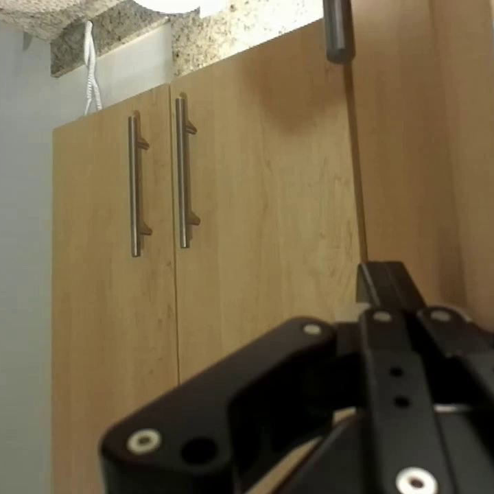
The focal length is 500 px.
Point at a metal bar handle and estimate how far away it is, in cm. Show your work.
Pixel: (186, 129)
Endpoints: (184, 93), (190, 243)
Apparent span = √((190 - 184)² + (243 - 93)²) = 150 px
Real span ≈ 21.5 cm
Depth = focal length × real span / apparent span = 500 × 21.5 / 150 = 71.7 cm
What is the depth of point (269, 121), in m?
0.625
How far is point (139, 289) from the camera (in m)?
0.716
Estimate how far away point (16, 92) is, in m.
1.574
